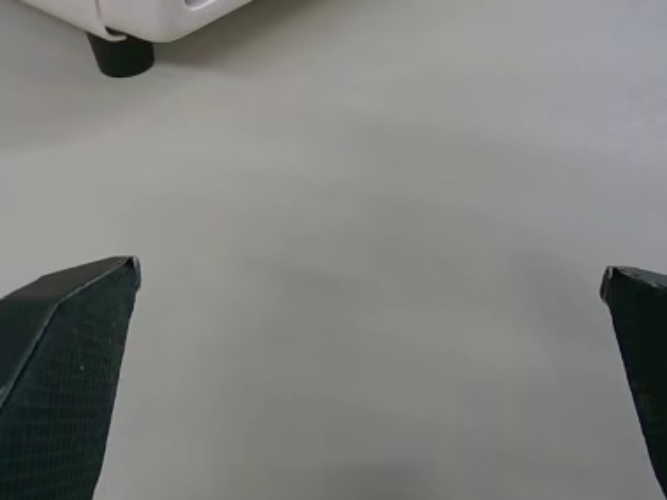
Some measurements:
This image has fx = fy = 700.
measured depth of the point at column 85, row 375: 79 millimetres
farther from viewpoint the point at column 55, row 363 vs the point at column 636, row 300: the point at column 636, row 300
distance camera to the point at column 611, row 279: 102 millimetres
